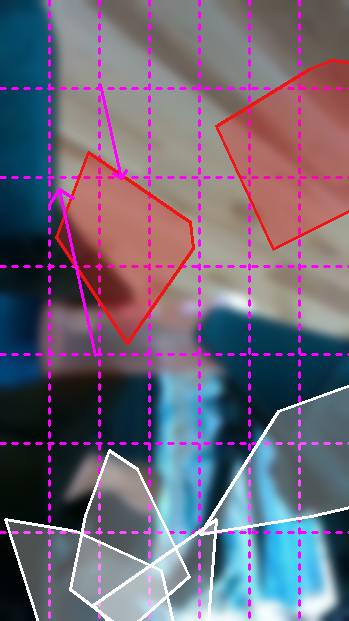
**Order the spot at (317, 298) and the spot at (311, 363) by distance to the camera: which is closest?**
The spot at (311, 363) is the nearer one.

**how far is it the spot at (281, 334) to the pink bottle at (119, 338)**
Close to 0.048 metres.

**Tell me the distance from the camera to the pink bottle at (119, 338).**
Estimated at 0.095 metres.

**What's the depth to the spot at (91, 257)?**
It's roughly 0.073 metres from the lens.

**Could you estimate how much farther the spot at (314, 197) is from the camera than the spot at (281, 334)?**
Around 0.225 metres deeper.

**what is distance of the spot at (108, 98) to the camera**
Roughly 0.246 metres from the viewpoint.

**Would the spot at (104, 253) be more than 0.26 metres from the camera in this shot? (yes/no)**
yes

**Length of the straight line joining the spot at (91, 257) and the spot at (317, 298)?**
Roughly 0.463 metres in a straight line.

